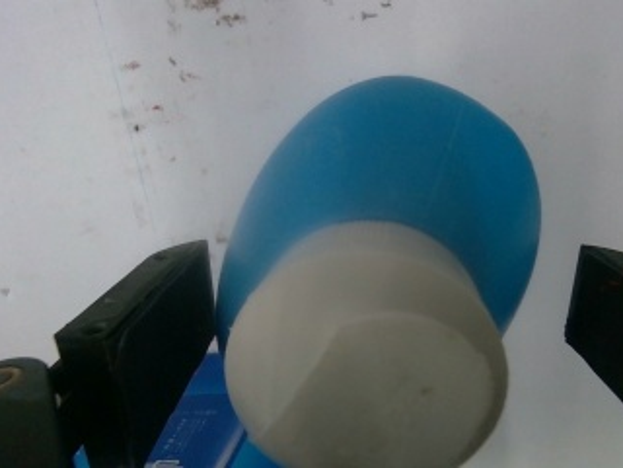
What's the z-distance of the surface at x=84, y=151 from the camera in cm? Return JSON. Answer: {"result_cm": 24}
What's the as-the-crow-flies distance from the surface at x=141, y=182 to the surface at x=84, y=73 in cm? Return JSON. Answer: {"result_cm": 6}
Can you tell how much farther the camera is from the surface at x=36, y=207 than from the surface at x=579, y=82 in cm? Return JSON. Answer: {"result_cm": 7}
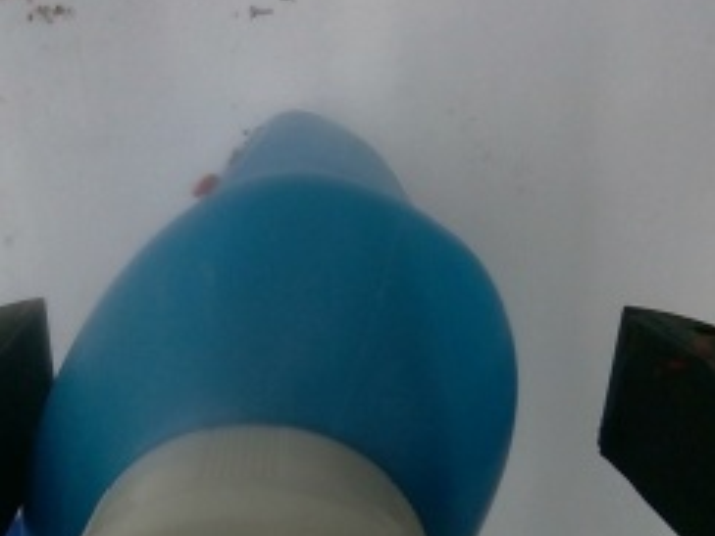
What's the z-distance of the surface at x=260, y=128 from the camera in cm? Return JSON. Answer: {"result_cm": 20}
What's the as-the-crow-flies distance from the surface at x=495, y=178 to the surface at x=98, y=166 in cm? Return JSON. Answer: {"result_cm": 13}
